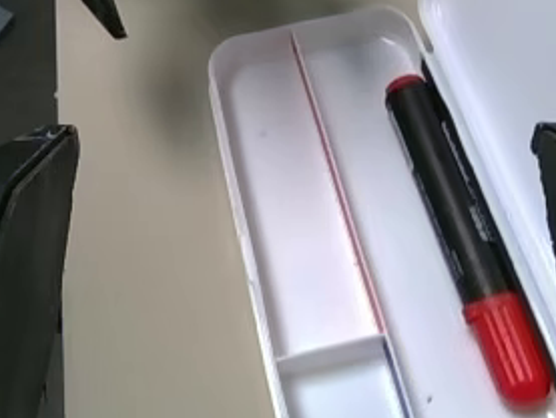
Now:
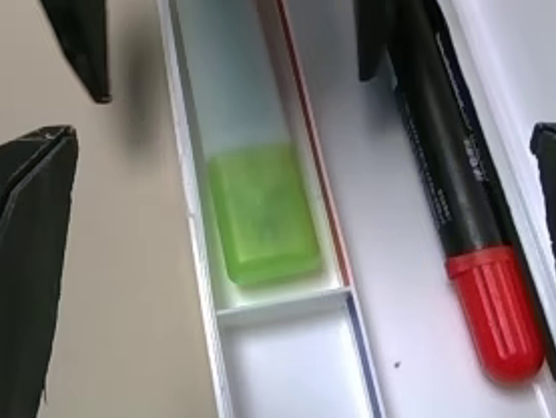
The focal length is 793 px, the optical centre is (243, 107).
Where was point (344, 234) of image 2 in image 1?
[377, 292]
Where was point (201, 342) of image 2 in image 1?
[264, 387]
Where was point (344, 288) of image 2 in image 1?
[379, 334]
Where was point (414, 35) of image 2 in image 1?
[424, 126]
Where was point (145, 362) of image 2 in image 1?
[219, 408]
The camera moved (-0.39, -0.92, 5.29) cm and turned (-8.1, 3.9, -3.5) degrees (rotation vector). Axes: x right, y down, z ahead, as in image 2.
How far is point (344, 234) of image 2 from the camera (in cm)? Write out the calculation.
Match in image 1: (377, 292)
Lens distortion: small
Without the rotation = (377, 292) rotated by (8.1, -3.9, 3.5) degrees = (312, 182)
Disparity in y = 182 - 234 = -52 px
Pixels from centre = 182 - 107 = 75 px
Depth = (focal length × move down - pixels from centre × move ahead) / disparity = (793 × (-0.92) - 75 × 5.29) / (-52) = (-729.56 - 396.75) / (-52) = -1126.31 / (-52) = 21.7 cm
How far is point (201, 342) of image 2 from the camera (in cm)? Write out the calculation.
Match in image 1: (264, 387)
Lens distortion: small
Without the rotation = (264, 387) rotated by (8.1, -3.9, 3.5) degrees = (197, 266)
Disparity in y = 266 - 342 = -76 px
Pixels from centre = 266 - 107 = 159 px
Depth = (focal length × move down - pixels from centre × move ahead) / disparity = (793 × (-0.92) - 159 × 5.29) / (-76) = (-729.56 - 841.11) / (-76) = -1570.67 / (-76) = 20.7 cm
